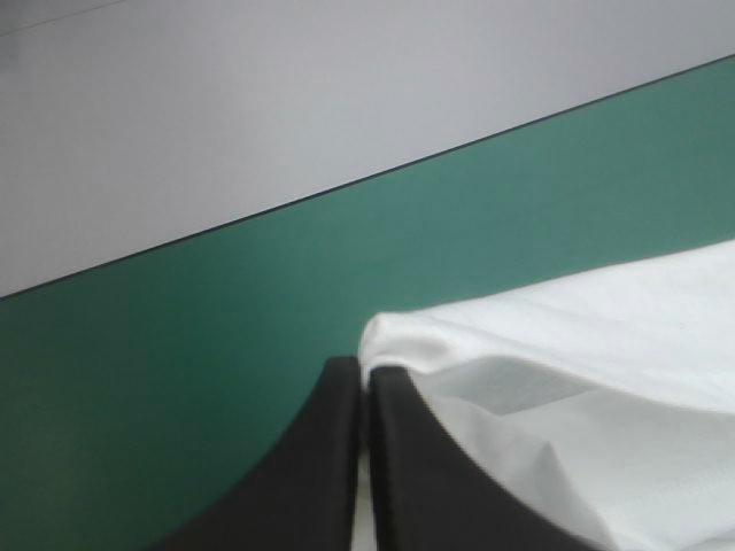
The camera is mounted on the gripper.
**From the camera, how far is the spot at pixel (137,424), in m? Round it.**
roughly 0.23 metres

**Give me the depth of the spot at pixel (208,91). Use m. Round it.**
roughly 0.34 metres

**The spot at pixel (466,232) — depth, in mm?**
roughly 276 millimetres

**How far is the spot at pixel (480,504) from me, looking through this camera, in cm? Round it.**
roughly 7 centimetres

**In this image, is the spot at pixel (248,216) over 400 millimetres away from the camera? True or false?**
false

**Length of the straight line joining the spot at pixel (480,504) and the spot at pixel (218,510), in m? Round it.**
roughly 0.03 metres

